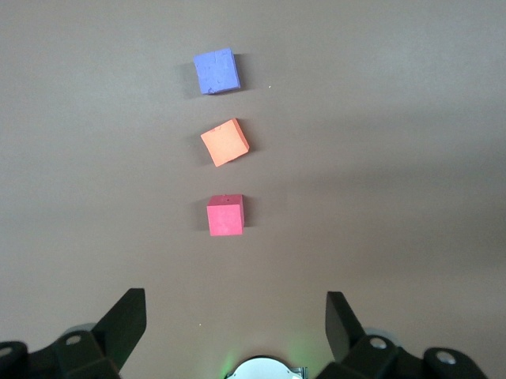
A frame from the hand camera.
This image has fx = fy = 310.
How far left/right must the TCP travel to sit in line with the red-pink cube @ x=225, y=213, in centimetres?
left: 4.4
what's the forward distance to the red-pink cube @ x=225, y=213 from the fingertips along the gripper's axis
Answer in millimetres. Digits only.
392
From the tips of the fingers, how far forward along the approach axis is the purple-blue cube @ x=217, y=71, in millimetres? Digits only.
342
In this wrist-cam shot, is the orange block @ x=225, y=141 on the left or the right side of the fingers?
left
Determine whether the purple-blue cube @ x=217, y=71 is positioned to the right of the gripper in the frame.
no
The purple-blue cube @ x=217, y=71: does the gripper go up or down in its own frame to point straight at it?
up
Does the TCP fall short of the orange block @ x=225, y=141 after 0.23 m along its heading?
yes
